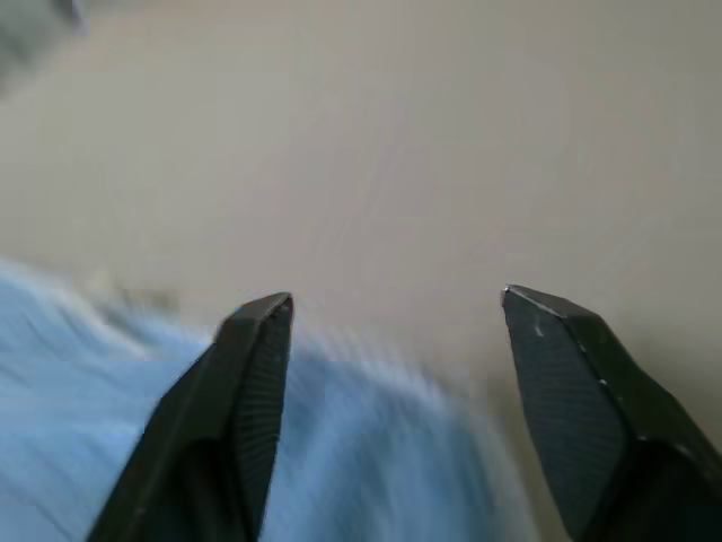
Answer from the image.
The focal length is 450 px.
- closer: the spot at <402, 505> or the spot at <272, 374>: spot at <272, 374>
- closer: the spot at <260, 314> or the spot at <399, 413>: spot at <260, 314>
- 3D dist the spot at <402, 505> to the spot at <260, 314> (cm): 7.1
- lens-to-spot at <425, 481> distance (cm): 11.8
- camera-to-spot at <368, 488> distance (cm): 12.1
